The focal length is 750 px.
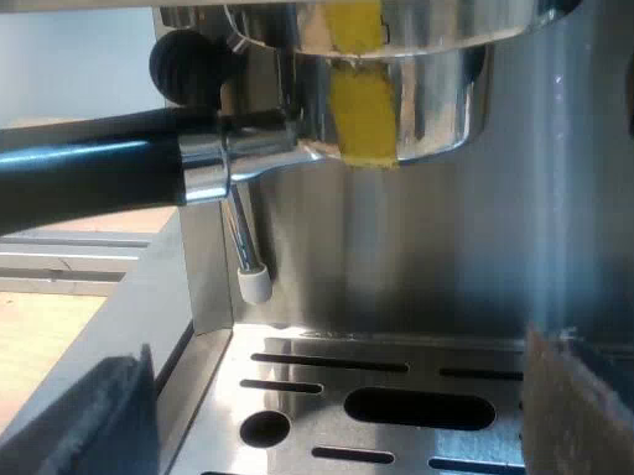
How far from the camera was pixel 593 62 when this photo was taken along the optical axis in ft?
0.843

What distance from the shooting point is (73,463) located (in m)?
0.082

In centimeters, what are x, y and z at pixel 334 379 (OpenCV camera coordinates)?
(0.7, 5.8, 30.6)

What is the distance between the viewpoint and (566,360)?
9.9 centimetres

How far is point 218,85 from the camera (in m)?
0.275

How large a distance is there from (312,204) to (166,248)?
5.74 inches

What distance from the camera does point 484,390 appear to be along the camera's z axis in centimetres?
29.2

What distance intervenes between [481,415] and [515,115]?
0.369ft

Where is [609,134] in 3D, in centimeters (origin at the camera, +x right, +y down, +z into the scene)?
(10.3, -3.6, 26.7)

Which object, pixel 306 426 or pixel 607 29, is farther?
pixel 306 426

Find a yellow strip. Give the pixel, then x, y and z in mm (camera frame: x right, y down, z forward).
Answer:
(362, 84), at (12, -40, 196)

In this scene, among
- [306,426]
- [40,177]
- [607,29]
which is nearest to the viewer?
[40,177]

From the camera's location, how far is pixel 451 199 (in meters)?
0.290

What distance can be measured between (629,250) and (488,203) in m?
0.055

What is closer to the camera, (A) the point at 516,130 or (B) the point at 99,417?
(B) the point at 99,417

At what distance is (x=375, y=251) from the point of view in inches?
12.10

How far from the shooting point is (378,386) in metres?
0.300

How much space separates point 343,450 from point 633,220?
136 mm
